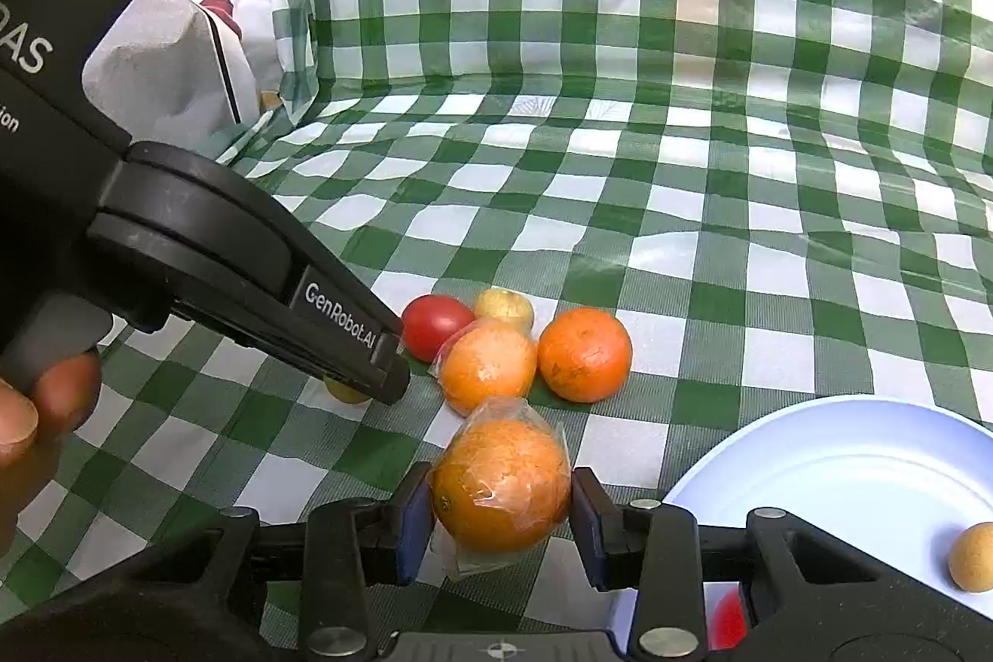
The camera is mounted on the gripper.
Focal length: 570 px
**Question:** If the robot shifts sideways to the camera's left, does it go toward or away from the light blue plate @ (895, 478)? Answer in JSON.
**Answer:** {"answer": "away from"}

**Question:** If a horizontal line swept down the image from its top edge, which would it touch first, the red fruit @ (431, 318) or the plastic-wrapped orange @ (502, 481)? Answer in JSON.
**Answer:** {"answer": "the red fruit"}

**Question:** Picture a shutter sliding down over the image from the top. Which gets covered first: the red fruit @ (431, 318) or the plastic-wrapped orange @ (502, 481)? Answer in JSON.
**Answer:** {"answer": "the red fruit"}

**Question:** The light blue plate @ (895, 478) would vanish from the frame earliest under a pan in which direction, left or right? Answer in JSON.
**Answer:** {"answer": "left"}

